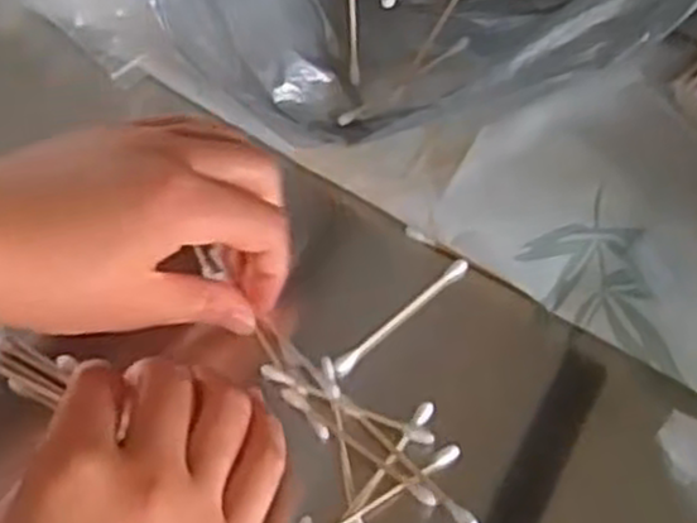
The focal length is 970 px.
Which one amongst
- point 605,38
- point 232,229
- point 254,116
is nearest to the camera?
point 232,229

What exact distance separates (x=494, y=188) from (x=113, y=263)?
0.16 metres

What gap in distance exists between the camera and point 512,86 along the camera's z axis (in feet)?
1.27

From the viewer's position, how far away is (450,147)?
1.381 ft

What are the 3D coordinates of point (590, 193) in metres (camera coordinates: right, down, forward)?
(0.103, -0.029, 0.408)

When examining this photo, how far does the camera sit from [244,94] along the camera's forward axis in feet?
1.37

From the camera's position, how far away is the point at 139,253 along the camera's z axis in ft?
1.09

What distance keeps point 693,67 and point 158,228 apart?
0.26m

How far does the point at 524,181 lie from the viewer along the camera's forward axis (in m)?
0.41

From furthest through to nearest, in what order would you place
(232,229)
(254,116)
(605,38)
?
(254,116)
(605,38)
(232,229)

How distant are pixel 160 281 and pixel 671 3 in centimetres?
22.1

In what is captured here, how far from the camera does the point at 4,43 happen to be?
1.598ft

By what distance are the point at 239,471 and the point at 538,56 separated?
19.8cm

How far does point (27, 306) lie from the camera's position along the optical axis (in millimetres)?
325

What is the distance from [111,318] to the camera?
1.116 ft

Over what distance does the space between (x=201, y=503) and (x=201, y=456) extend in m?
0.02

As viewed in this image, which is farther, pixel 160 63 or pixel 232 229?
pixel 160 63

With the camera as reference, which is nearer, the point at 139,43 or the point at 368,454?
the point at 368,454

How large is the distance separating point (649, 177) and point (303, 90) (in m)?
0.15

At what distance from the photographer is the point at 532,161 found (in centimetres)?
41.7

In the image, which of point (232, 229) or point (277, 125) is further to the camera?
point (277, 125)

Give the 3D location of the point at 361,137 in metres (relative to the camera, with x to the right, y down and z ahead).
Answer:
(0.006, -0.054, 0.418)

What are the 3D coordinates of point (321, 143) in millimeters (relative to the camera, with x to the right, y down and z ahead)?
(-12, -51, 421)
